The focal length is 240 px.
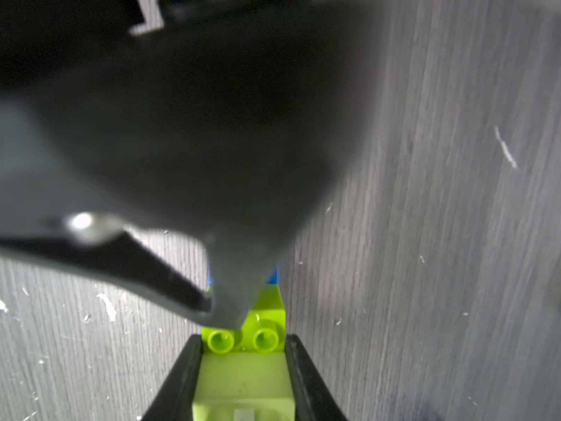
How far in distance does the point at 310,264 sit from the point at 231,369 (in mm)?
61

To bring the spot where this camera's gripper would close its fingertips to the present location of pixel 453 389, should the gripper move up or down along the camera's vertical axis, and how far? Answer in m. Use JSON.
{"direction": "down", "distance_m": 0.047}

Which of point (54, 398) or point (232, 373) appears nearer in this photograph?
point (232, 373)

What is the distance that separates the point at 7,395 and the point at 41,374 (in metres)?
0.028

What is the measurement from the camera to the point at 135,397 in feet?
0.426

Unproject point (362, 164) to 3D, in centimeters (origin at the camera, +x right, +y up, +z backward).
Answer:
(3.8, 2.1, -11.8)

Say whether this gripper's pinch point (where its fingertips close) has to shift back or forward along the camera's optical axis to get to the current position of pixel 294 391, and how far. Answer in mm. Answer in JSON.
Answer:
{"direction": "back", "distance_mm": 18}

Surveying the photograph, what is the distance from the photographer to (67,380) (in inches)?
4.84

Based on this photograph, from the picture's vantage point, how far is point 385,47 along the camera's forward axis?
0.109 metres

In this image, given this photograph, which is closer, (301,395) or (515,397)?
(301,395)

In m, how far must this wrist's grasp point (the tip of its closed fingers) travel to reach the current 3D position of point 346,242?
0.065

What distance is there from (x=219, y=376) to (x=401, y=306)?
10.4 centimetres

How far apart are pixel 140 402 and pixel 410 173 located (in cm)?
19.1

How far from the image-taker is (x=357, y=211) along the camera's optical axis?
0.123 meters

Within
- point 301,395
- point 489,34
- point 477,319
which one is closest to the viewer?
point 301,395

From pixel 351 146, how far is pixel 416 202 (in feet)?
0.139

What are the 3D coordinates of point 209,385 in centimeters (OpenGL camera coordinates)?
(-2.3, -5.3, -7.4)

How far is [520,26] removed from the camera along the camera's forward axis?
11.5 centimetres

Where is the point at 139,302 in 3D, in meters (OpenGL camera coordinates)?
(-0.077, -0.046, -0.118)

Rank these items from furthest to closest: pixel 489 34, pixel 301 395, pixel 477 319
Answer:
pixel 477 319 > pixel 489 34 > pixel 301 395

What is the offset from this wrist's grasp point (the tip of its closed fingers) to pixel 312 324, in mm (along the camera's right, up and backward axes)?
(28, -7, -39)

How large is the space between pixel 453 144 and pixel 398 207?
3.6 centimetres

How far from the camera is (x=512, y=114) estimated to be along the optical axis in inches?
4.84

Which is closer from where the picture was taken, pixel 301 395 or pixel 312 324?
pixel 301 395

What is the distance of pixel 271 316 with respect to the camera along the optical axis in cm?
8.8

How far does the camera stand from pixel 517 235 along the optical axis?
136 millimetres

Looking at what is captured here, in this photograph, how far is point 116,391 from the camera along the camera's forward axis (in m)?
0.128
